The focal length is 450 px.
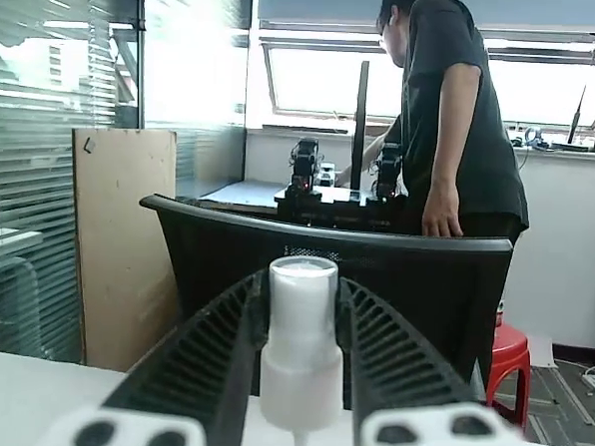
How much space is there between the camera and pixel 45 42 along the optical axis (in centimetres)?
98.1

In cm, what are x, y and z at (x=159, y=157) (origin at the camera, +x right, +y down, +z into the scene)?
(-42.7, -20.4, 141.7)

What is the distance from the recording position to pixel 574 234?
6.818 ft

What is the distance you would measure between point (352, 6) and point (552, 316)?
70.22 inches

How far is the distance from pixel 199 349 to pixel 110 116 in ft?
4.04

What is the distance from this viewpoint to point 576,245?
2085mm

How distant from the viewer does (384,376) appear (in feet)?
0.30

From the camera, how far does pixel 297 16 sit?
2.16m

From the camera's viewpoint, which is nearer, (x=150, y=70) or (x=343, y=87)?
(x=150, y=70)

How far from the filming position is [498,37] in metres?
2.02

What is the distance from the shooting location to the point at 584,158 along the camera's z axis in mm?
2007

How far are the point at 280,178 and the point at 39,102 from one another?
1.36 meters

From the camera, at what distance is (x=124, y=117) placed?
1.26 meters

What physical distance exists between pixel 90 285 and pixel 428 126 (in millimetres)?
909

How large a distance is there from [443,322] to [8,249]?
872 millimetres

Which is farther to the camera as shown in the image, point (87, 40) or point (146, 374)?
point (87, 40)

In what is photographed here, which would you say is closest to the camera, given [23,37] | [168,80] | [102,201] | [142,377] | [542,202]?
[142,377]

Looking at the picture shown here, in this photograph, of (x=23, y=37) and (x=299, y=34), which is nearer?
(x=23, y=37)

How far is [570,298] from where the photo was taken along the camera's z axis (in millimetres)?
2136

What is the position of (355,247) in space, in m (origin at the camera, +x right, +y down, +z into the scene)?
(0.071, 0.030, 0.540)

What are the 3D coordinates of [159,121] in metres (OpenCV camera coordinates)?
(-0.431, -0.319, 1.432)

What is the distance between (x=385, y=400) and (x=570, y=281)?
7.973ft

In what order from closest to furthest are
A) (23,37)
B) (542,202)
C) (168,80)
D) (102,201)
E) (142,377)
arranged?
(142,377)
(23,37)
(102,201)
(168,80)
(542,202)
